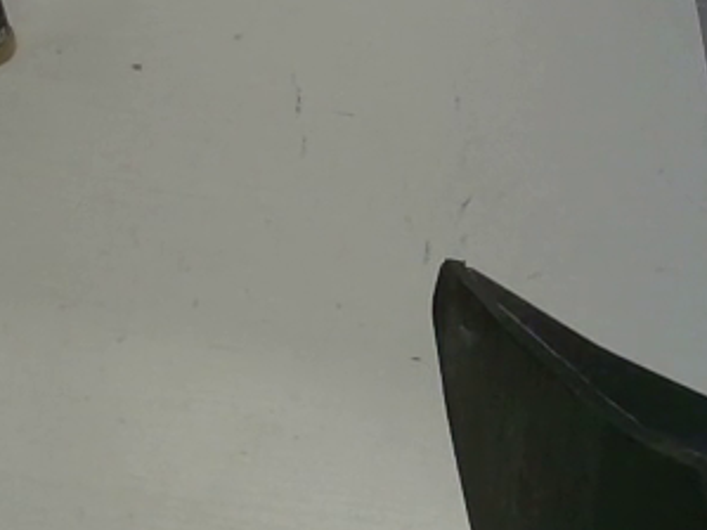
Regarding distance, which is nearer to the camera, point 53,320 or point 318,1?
point 53,320

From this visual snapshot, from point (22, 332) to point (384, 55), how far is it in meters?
0.305

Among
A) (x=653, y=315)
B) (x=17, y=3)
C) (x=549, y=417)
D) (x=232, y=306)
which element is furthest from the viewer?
(x=17, y=3)

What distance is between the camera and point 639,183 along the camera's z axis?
613 mm

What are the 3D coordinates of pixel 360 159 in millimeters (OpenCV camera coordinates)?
(3, -67, 594)

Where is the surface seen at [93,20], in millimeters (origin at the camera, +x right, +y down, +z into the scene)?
(-182, -171, 621)

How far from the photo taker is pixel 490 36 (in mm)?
658

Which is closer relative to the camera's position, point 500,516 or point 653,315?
point 500,516

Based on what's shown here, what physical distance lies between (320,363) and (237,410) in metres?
0.054

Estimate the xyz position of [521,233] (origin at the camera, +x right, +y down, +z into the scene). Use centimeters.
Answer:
(10.0, -2.1, 58.3)

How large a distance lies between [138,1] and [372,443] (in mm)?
349

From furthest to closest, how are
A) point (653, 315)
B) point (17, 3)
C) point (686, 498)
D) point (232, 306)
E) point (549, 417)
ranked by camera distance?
point (17, 3) → point (653, 315) → point (232, 306) → point (549, 417) → point (686, 498)

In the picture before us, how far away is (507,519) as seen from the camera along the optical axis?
0.120 metres

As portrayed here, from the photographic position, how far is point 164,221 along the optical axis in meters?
0.553

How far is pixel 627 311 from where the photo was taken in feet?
1.860

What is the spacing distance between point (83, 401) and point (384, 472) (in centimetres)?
16.4

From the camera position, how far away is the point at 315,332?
533mm

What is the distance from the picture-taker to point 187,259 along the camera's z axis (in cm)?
54.4

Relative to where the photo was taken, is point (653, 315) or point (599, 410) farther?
point (653, 315)

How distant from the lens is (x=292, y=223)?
565 millimetres

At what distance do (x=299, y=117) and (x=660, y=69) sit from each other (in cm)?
25.6

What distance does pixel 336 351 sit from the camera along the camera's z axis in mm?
529

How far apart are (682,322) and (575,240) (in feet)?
0.245
